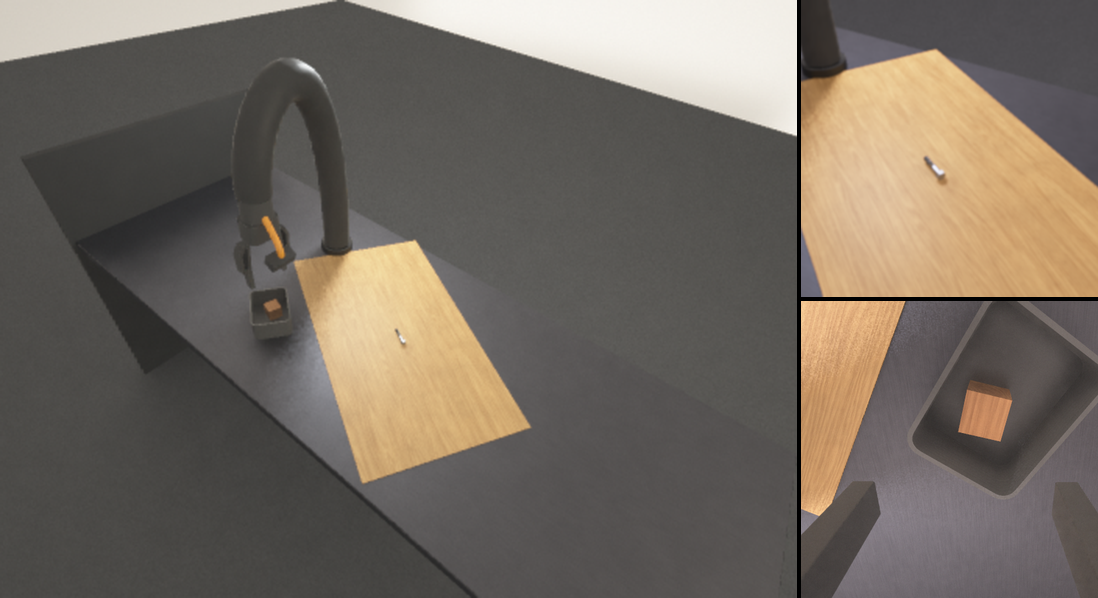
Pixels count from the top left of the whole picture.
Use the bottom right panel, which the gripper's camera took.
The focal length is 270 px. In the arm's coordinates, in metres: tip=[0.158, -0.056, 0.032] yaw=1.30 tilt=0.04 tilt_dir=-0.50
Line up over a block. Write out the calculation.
Block: at (985, 411)
Spot straight below the gripper: (975, 430)
Error right in the picture ≈ 0.008 m
Error up in the picture ≈ 0.014 m
Picture right, in the arm's axes = (cos(yaw), sin(yaw)) = (cos(1.30), sin(1.30)) = (0.267, 0.964)
Picture up, in the arm's axes = (-sin(yaw), cos(yaw)) = (-0.964, 0.267)
Move = error right * picture right + error up * picture up = 0.008 * (0.267, 0.964) + 0.014 * (-0.964, 0.267) = (-0.011, 0.011) m
Target = tip + move = (0.158, -0.056) + (-0.011, 0.011) = (0.147, -0.045) m
Distance to move = sqrt((-0.011)^2 + 0.011^2) = 0.016 m
Lined up already (within 0.02 m)? 0.016 < 0.02, so yes
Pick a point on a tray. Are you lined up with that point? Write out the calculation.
Tray: at (1033, 385)
Spot straight below the gripper: (975, 430)
Error right in the picture ≈ 0.045 m
Error up in the picture ≈ 0.025 m
Picture right, in the arm's axes = (cos(yaw), sin(yaw)) = (cos(1.30), sin(1.30)) = (0.267, 0.964)
Picture up, in the arm's axes = (-sin(yaw), cos(yaw)) = (-0.964, 0.267)
Move = error right * picture right + error up * picture up = 0.045 * (0.267, 0.964) + 0.025 * (-0.964, 0.267) = (-0.012, 0.050) m
Target = tip + move = (0.158, -0.056) + (-0.012, 0.050) = (0.146, -0.006) m
Distance to move = sqrt((-0.012)^2 + 0.050^2) = 0.051 m
Lined up (within 0.02 m)? 0.051 >= 0.02, so no
